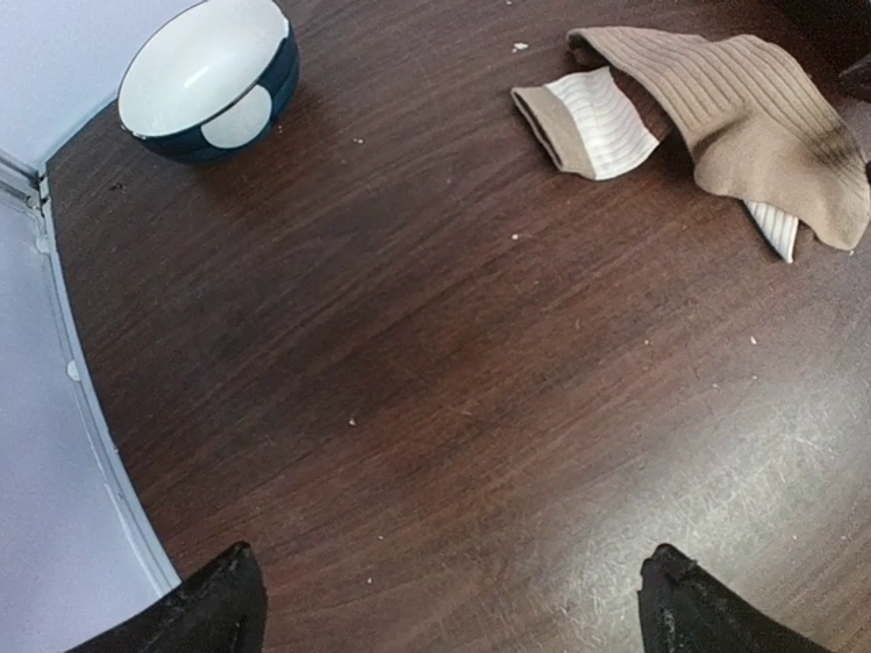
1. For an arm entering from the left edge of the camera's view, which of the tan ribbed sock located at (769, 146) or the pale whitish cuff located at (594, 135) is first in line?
the pale whitish cuff
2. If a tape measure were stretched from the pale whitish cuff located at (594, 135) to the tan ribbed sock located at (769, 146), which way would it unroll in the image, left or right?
right
